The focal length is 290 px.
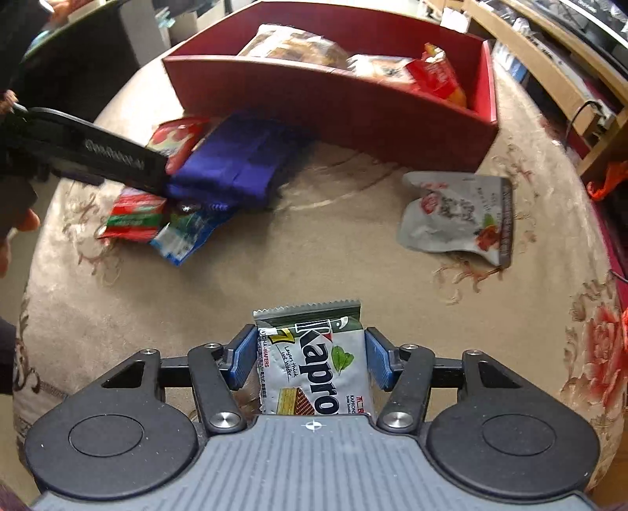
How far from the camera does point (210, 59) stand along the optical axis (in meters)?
0.179

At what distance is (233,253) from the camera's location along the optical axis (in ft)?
0.613

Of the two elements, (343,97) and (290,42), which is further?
(290,42)

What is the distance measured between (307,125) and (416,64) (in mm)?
104

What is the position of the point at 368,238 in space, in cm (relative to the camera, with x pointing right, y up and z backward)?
(3.6, 1.8, -18.9)

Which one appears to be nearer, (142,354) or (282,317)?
(142,354)

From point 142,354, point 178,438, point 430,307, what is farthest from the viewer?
point 430,307

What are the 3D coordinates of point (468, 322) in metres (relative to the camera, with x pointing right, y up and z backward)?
(0.098, -0.035, -0.164)

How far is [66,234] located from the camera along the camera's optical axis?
199 millimetres

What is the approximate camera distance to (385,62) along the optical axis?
0.686 feet

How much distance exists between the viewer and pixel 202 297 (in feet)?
0.575

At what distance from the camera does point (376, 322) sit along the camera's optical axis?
0.549 feet

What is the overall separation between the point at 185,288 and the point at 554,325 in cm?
26.3

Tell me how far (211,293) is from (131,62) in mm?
554

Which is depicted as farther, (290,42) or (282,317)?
(290,42)

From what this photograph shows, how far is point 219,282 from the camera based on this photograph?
17.9 centimetres

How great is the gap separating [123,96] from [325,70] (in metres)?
0.313

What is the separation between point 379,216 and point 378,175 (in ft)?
0.122

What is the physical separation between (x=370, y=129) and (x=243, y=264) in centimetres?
13.0

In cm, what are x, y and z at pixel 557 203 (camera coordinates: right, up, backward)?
(22.7, 5.8, -19.8)

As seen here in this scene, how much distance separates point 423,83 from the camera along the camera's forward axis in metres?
0.190

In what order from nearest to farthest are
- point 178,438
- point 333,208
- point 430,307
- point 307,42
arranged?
point 178,438 < point 430,307 < point 333,208 < point 307,42

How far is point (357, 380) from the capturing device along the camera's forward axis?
124mm
